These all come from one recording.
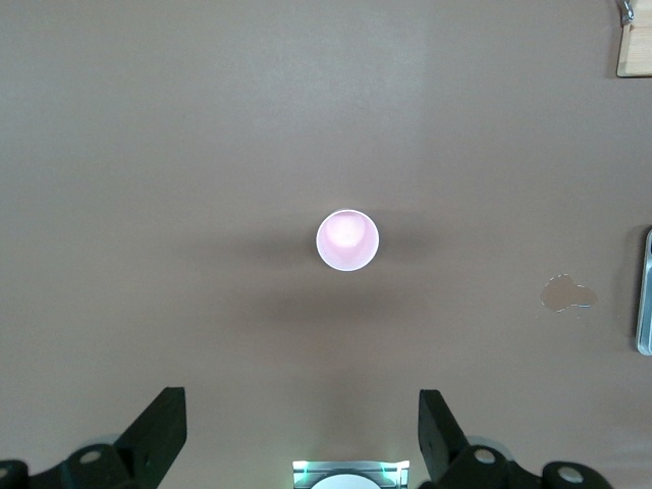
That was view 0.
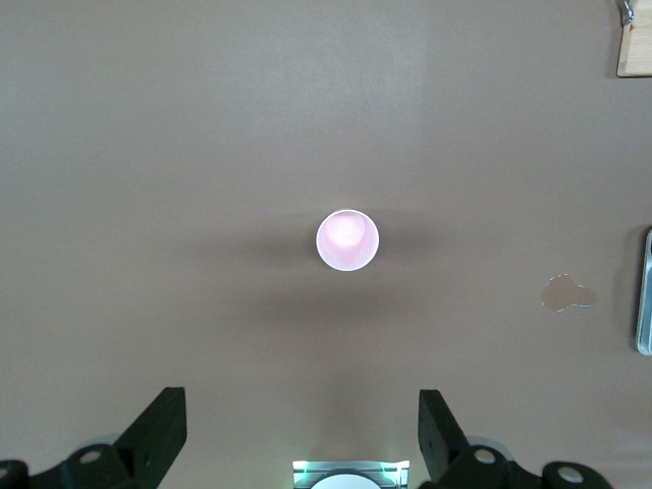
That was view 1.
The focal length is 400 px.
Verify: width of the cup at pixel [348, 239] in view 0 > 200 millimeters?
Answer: no
